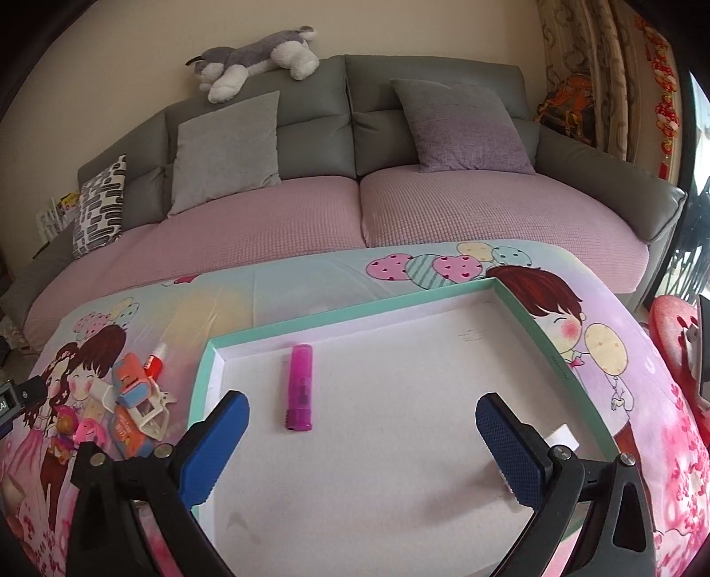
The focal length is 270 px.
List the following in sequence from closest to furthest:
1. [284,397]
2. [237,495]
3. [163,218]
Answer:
[237,495]
[284,397]
[163,218]

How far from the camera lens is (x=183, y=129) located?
66.3cm

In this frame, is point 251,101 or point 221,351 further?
point 251,101

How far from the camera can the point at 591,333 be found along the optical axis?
20.8 cm

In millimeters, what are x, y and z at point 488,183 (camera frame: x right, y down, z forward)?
(318, -321, 568)

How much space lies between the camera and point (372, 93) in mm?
747

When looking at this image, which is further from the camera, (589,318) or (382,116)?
(382,116)

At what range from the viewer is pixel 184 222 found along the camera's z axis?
0.62 meters

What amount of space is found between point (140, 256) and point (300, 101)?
732 millimetres

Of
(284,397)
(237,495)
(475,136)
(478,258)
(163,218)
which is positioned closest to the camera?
(237,495)

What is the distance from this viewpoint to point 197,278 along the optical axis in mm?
378

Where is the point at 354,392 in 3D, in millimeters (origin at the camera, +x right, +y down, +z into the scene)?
(-4, 62, 210)

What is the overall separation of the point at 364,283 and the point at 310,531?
0.26m

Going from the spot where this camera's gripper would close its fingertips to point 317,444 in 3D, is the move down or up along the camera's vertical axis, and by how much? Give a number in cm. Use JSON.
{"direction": "down", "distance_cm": 5.8}

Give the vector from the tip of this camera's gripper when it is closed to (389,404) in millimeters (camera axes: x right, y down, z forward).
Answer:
(21, 33, 69)

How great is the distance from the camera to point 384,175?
0.73 metres

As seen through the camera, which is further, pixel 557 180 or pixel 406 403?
pixel 557 180

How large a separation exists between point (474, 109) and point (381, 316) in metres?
0.83

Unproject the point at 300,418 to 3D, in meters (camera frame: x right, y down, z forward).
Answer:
(-0.044, 0.077, 0.187)

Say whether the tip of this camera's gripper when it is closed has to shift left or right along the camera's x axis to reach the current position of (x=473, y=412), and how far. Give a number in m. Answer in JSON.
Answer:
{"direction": "right", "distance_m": 0.084}

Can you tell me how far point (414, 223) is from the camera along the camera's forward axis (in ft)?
1.50

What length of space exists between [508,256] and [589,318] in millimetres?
143

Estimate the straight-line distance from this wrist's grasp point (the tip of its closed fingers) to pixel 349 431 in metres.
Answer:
0.07

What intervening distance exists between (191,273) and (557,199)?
0.83 metres

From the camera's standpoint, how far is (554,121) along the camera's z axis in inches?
29.93

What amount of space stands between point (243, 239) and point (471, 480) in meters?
0.51

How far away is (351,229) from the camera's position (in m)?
0.50
